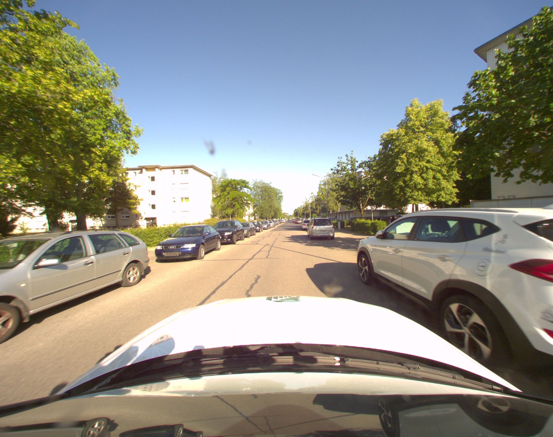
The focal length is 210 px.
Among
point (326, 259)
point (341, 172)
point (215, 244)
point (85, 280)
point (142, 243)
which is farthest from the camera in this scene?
point (341, 172)

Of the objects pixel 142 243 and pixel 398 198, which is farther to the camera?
pixel 398 198

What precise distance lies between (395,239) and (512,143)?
6.84 m

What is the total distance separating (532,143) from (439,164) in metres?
12.5

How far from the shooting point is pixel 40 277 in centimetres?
325

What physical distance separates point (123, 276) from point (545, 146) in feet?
37.3

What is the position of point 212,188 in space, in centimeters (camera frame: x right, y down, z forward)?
(-1961, -806, 5988)

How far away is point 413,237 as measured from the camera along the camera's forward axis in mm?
3246

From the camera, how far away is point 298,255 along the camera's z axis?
8532 mm

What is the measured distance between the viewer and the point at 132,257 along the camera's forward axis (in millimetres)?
5171

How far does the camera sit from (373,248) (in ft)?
14.2

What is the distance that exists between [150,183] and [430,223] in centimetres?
4583

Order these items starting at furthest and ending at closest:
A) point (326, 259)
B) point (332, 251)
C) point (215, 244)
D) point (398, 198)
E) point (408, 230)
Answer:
1. point (398, 198)
2. point (215, 244)
3. point (332, 251)
4. point (326, 259)
5. point (408, 230)

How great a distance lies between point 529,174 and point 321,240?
9741 millimetres

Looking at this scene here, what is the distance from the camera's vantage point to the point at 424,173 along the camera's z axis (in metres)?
16.0

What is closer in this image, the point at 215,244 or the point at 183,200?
the point at 215,244

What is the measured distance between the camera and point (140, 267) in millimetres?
5456

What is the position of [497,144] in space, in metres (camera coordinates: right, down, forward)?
(6.82, -2.25, 6.49)

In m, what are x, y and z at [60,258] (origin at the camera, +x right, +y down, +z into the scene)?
(-3.71, 0.69, 3.48)

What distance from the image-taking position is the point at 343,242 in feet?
41.7

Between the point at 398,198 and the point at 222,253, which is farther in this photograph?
the point at 398,198

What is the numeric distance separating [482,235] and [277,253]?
7.36 m

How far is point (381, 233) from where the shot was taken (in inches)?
158
